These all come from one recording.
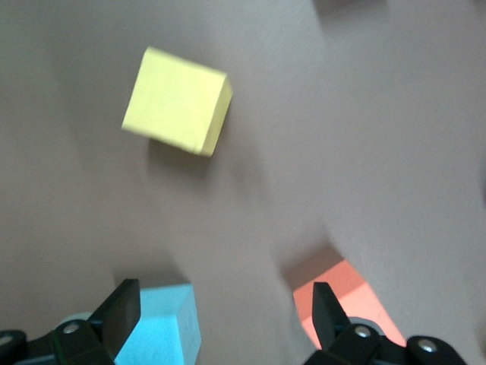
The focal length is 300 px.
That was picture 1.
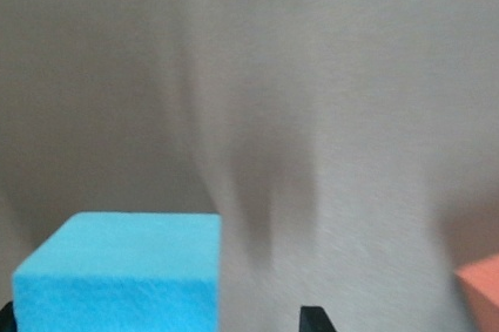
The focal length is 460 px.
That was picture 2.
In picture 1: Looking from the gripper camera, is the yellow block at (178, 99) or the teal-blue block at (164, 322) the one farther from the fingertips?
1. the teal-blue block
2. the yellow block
2

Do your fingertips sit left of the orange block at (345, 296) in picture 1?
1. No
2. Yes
2

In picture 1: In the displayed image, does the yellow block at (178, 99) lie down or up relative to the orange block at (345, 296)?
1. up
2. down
1

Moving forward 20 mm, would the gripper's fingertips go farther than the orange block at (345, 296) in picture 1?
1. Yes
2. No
2

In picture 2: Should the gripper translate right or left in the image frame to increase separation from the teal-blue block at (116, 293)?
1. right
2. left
1

